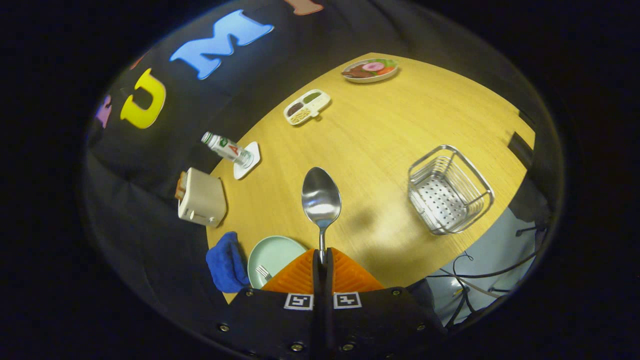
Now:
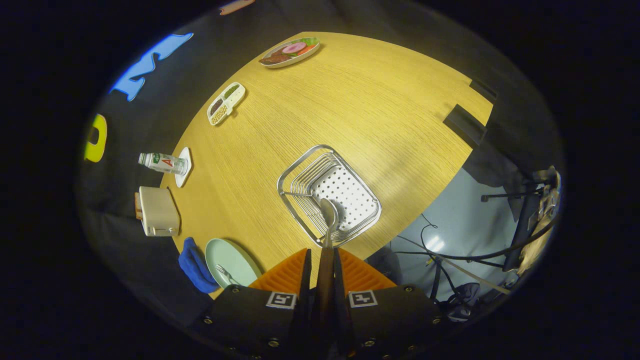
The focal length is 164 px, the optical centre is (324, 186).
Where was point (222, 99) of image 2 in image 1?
[301, 102]
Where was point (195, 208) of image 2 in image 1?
[253, 202]
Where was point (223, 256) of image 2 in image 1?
[274, 257]
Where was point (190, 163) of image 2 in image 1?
[258, 157]
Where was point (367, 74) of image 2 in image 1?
[446, 100]
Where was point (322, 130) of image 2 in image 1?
[416, 143]
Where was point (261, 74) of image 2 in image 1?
[343, 86]
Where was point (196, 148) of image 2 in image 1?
[266, 144]
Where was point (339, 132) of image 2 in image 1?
[433, 146]
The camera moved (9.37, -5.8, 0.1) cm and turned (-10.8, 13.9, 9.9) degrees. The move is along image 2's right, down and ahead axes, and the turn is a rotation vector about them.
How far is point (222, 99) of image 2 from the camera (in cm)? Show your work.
Match in image 1: (301, 102)
Lens distortion: too large to triangulate
Depth by eye ≈ 41.6 cm
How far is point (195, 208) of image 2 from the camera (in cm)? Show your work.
Match in image 1: (253, 202)
Lens distortion: too large to triangulate
Depth by eye ≈ 38.8 cm
